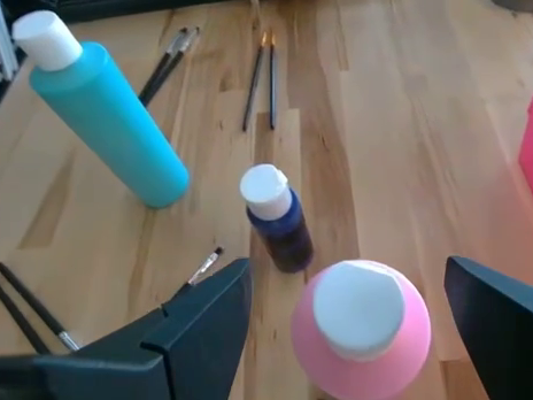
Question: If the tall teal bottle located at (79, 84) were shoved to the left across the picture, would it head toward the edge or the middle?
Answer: the edge

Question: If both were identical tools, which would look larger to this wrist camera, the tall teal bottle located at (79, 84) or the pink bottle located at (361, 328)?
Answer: the pink bottle

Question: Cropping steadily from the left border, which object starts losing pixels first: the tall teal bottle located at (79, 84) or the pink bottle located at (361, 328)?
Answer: the tall teal bottle

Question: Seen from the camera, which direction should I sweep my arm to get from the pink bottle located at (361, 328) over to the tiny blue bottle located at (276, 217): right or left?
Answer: left

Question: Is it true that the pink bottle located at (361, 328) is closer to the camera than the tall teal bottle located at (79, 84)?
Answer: yes

